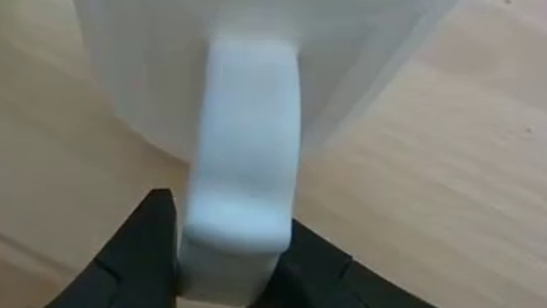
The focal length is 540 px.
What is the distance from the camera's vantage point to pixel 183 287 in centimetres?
8.0

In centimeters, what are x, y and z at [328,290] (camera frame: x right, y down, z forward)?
(0.6, 1.7, 7.2)

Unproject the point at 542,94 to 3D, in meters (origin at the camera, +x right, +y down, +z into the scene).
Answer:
(0.092, -0.021, 0.210)

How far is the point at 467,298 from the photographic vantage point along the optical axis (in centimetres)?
17.2

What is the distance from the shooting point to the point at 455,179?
188mm

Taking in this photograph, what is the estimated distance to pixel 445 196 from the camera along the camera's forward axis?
185mm

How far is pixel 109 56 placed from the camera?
0.342ft

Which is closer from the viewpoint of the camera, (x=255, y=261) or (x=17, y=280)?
(x=255, y=261)

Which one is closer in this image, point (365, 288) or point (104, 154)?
point (365, 288)

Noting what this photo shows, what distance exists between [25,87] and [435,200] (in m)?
0.136

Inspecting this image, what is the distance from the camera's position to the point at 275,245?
2.94 inches

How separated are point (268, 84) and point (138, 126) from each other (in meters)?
0.060

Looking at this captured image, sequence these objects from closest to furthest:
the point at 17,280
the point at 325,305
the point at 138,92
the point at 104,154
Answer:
the point at 325,305, the point at 138,92, the point at 104,154, the point at 17,280

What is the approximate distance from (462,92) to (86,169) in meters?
0.131

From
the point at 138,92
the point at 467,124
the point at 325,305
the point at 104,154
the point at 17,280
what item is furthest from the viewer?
the point at 17,280

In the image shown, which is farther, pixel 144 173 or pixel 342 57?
pixel 144 173

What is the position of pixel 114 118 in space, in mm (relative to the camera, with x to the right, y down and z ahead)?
(-51, -11, 169)

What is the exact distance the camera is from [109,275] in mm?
68

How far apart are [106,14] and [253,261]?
49 millimetres

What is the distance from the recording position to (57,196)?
0.155 metres

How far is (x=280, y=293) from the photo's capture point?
8.1cm

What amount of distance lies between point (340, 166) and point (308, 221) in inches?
0.86

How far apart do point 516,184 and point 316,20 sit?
0.453 feet
